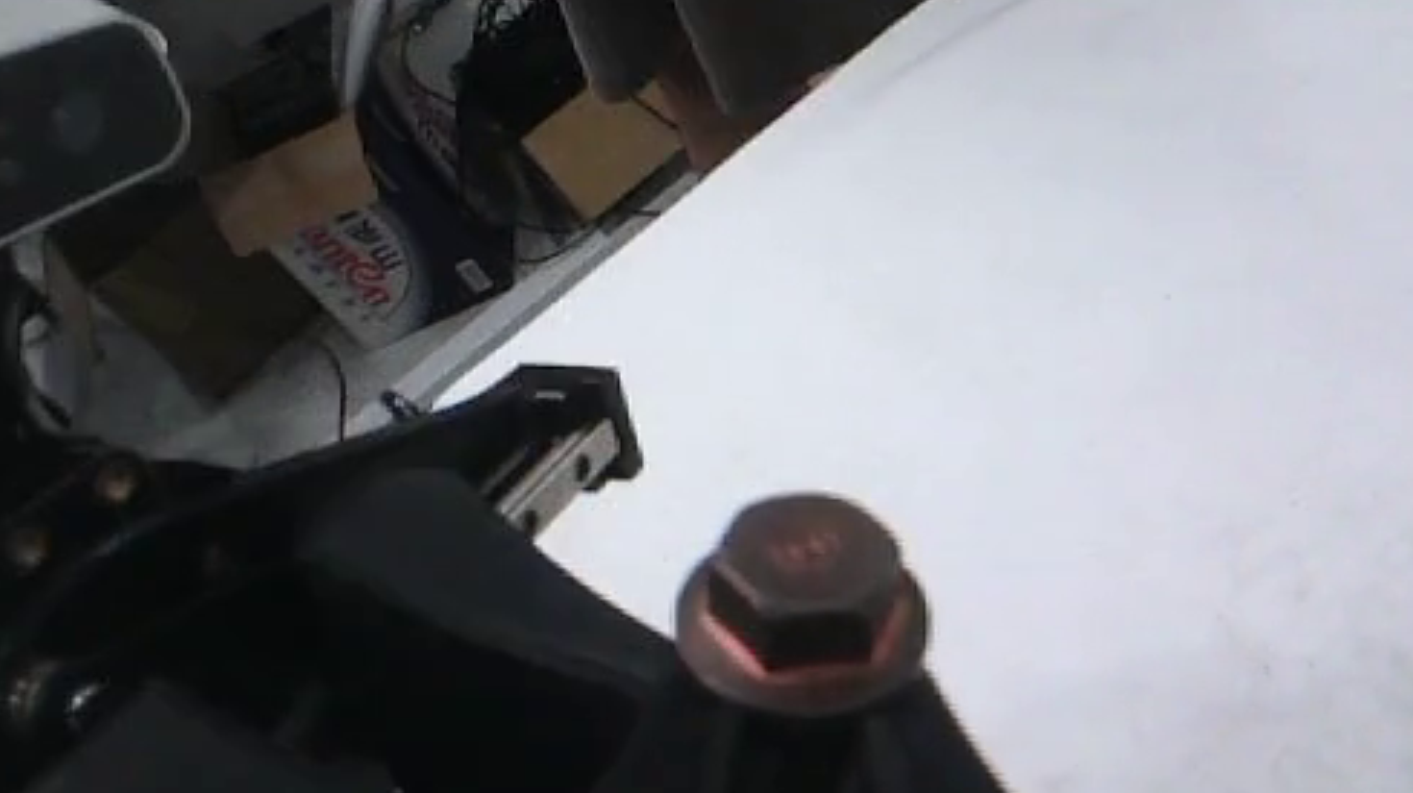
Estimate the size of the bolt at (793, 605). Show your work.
True span ~ 2.0 cm
Opposite edges: (681, 605), (924, 605)
Span in pixels = 924 - 681 = 243 px
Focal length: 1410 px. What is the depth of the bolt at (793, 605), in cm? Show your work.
Depth = focal length * true span / span in pixels = 1410 * 2.0 / 243 = 11.6 cm
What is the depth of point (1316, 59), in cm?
61.8
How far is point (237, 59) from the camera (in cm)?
255.3
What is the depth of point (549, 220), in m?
2.116
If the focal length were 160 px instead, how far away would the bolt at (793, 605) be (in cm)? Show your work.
Depth = focal length * true span / span in pixels = 160 * 2.0 / 243 = 1.3 cm
